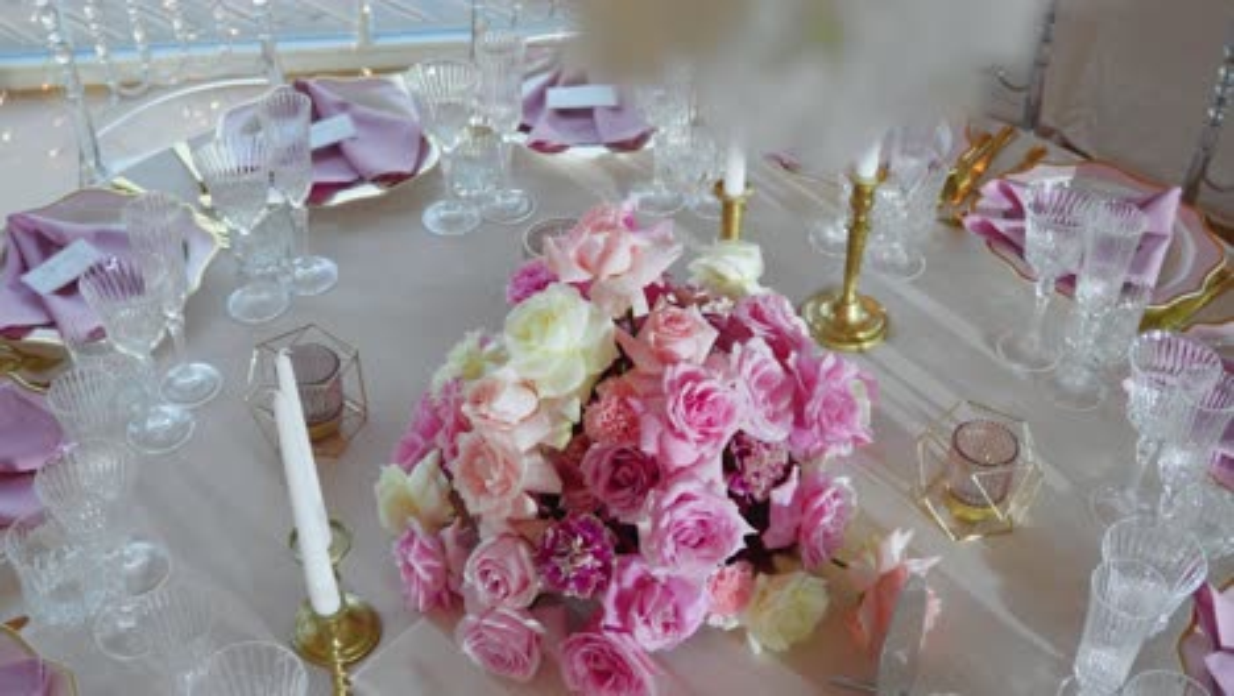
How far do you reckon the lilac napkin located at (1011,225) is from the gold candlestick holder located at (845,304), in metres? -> 0.20 metres
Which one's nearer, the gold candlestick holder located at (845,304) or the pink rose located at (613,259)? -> the pink rose
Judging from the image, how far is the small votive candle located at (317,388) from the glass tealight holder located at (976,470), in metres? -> 0.56 metres
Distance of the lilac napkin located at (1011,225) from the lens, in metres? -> 1.94 metres
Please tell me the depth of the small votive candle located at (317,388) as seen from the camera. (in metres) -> 1.74 metres
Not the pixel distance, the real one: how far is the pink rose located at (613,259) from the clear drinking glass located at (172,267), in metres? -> 0.46 metres
